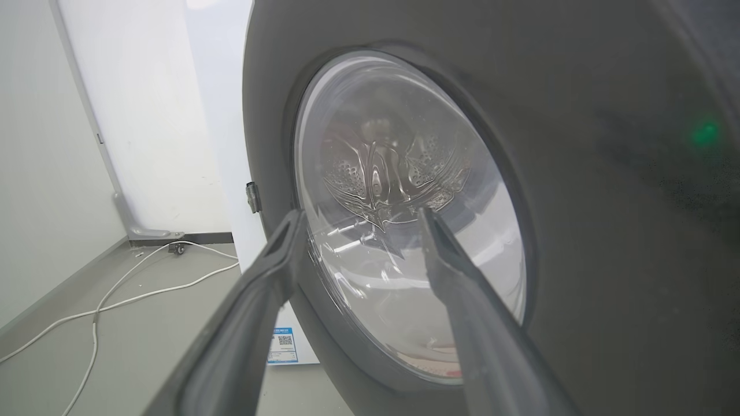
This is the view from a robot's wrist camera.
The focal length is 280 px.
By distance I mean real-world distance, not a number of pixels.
What's the as-the-crow-flies distance from the point at (137, 289) to the point at (235, 33)? Tell me briefly. -> approx 965 millimetres
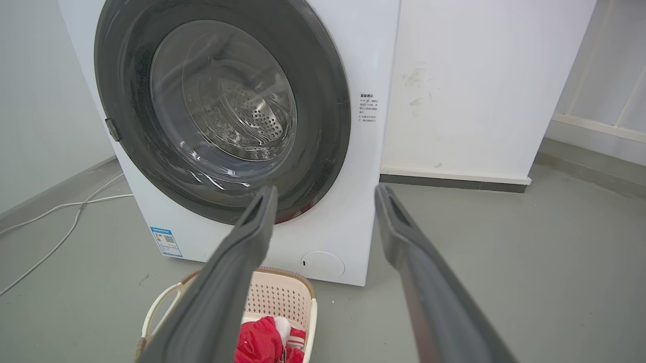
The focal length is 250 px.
What's the as-the-crow-flies distance from the point at (102, 174) to the point at (116, 84)? Tell me briefly. -> approx 1082 millimetres
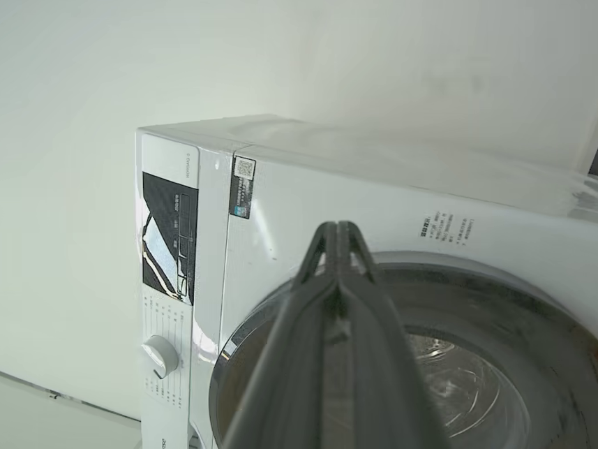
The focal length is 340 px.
What's the as-the-crow-flies distance from the point at (24, 21) to the point at (414, 234)? Tell me briefly. -> approx 1328 millimetres
